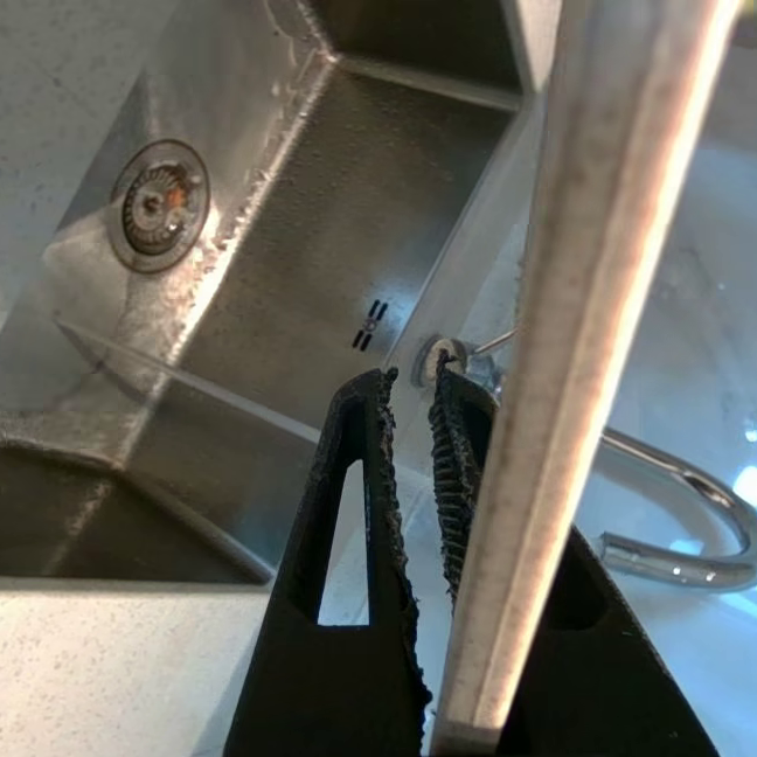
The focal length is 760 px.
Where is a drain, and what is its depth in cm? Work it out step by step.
Pixel: (158, 206)
Edge pixels: (159, 141), (159, 270)
Apparent span = 270 - 141 = 129 px
Real span ≈ 11.1 cm
Distance from the camera = focal length · real span / apparent span = 760 · 11.1 / 129 = 65.4 cm
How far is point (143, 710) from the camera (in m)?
0.531
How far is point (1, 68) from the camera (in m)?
0.263
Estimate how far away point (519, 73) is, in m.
0.675
